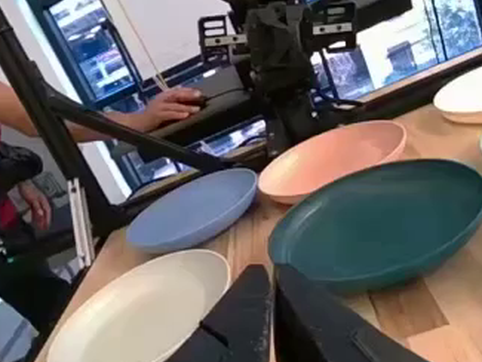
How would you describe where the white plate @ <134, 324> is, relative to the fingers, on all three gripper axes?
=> left 4.2 in, down 9.5 in, forward 13.1 in
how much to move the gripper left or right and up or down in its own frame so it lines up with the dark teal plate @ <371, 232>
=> right 5.1 in, down 5.3 in
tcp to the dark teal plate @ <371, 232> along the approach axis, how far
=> 13.0 in
